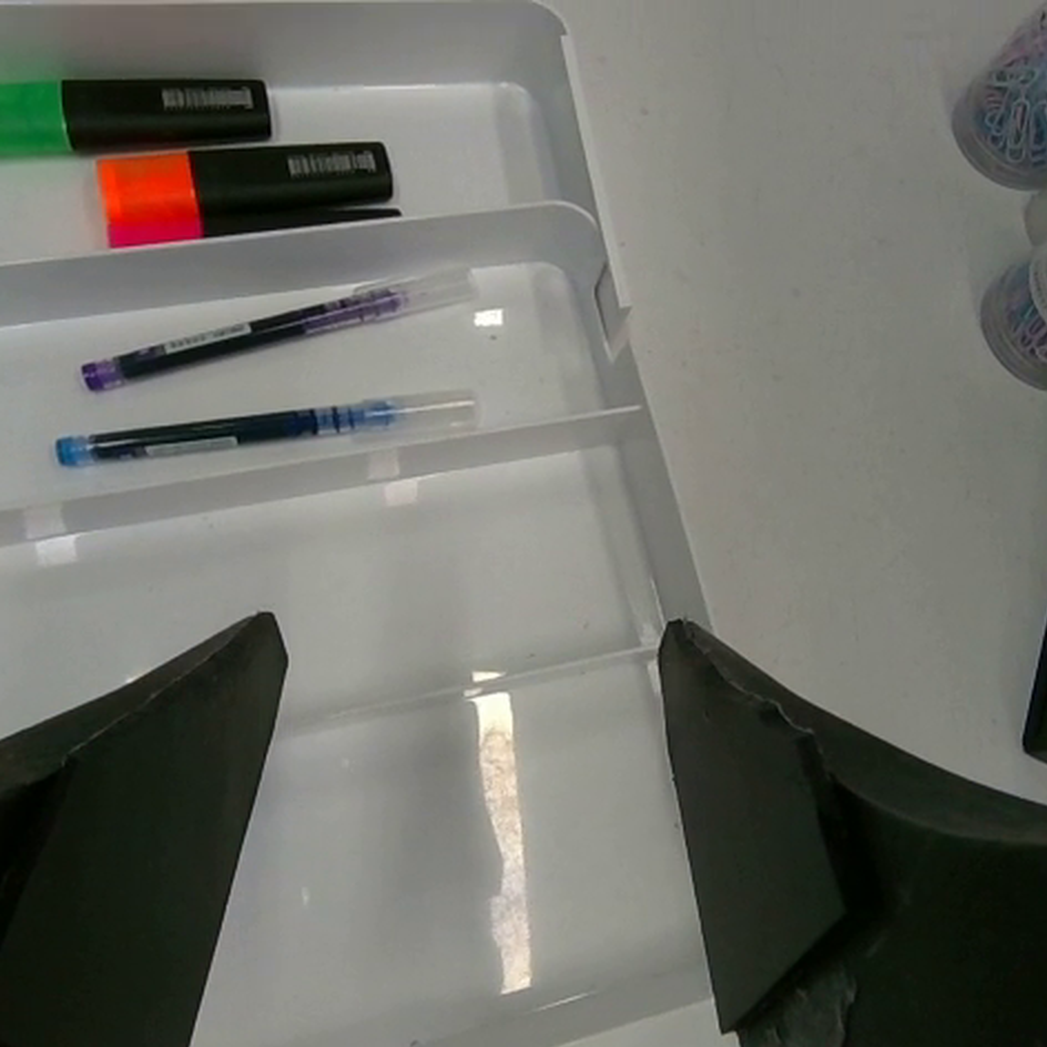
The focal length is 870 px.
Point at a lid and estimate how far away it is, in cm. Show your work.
Pixel: (14, 120)
Opposite edges: (16, 82), (20, 153)
Size in pixels = sqrt((20 - 16)^2 + (153 - 82)^2) = 71 px
Physical size: about 2.5 cm
Depth = focal length * physical size / size in pixels = 870 * 2.5 / 71 = 30.6 cm
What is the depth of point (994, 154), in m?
0.38
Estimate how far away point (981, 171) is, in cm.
39.3
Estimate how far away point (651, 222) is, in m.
0.36
